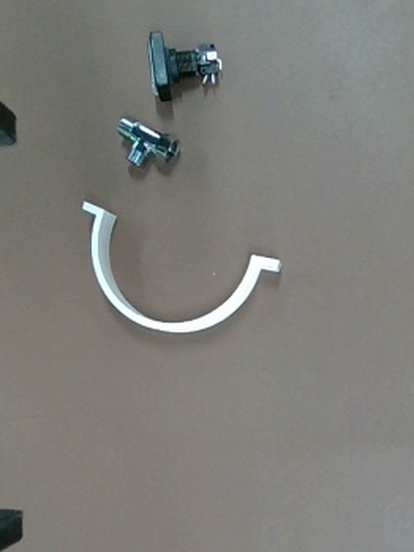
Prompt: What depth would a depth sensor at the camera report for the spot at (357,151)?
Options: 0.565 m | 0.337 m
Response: 0.565 m

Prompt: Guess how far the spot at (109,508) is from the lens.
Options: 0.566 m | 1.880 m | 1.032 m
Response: 0.566 m

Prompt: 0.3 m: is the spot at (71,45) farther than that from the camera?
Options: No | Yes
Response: Yes

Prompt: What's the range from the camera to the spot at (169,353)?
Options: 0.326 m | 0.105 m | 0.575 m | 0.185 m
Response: 0.575 m

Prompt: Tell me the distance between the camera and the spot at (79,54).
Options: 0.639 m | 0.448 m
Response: 0.639 m

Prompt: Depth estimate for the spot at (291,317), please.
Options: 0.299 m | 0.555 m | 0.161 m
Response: 0.555 m

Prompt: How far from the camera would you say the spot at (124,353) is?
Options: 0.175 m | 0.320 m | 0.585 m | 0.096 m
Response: 0.585 m

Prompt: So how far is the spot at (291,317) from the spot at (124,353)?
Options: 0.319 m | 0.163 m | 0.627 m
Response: 0.163 m

